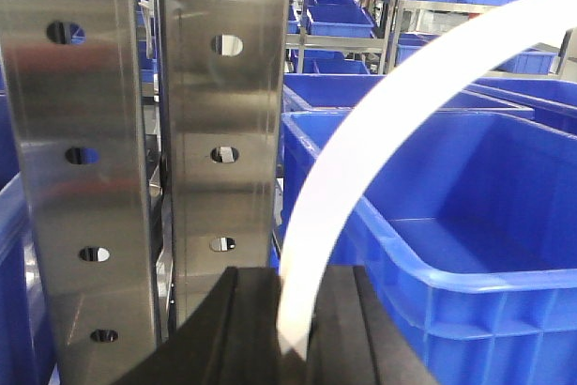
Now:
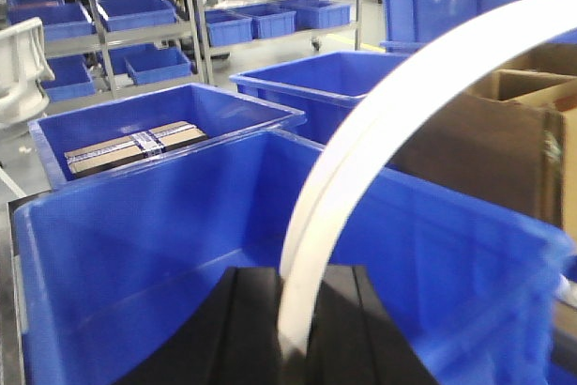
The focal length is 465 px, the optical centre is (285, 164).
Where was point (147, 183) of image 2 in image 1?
hidden
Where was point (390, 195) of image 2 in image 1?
out of view
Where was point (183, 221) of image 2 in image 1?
[394, 173]
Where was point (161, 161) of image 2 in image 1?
hidden
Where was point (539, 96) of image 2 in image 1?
out of view
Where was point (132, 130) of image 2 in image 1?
[338, 103]
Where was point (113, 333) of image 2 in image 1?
hidden
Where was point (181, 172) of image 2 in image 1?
hidden
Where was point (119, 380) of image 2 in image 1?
on the gripper
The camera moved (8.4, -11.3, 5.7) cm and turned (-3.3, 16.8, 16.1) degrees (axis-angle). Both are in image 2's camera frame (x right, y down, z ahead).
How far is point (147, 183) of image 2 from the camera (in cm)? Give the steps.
Match in image 1: hidden, so can't triangulate
Estimated depth ~ 56.5 cm
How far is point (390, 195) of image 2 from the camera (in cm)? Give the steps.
Match in image 1: out of view, so can't triangulate
Estimated depth ~ 45.3 cm
